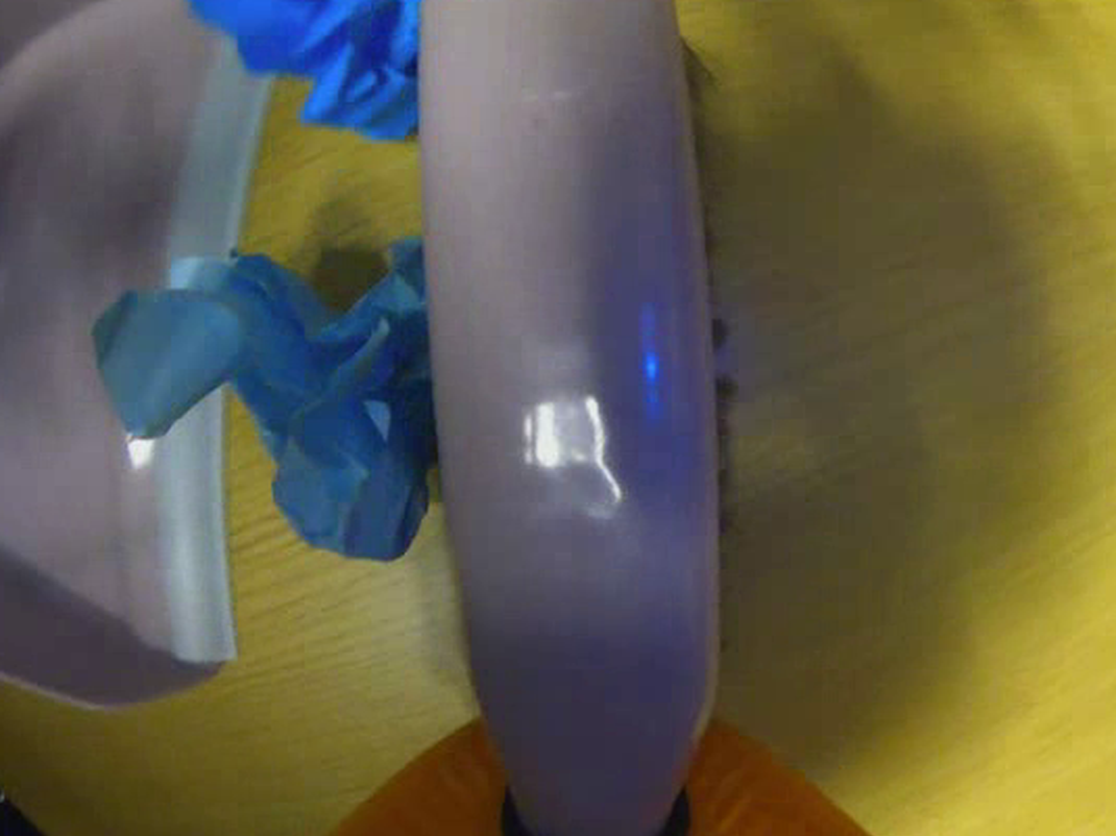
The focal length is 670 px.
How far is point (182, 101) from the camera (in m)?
0.123
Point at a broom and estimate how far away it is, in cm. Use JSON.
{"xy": [572, 357], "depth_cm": 7.4}
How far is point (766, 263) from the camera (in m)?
0.119
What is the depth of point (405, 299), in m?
0.100
